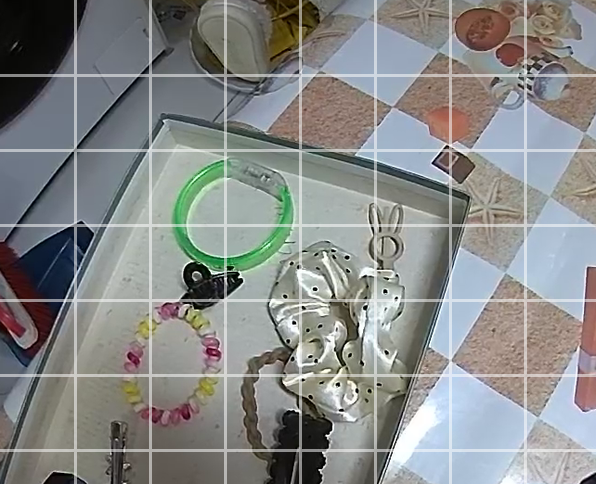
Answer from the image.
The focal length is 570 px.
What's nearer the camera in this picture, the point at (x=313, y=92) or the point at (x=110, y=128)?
point at (x=313, y=92)

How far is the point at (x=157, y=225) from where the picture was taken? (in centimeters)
38.1

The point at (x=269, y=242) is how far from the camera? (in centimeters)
34.9

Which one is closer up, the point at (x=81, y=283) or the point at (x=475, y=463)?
point at (x=475, y=463)

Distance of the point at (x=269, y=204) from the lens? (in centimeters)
37.4

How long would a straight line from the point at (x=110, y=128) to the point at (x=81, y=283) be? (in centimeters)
89.4

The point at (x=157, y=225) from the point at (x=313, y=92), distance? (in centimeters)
14.8

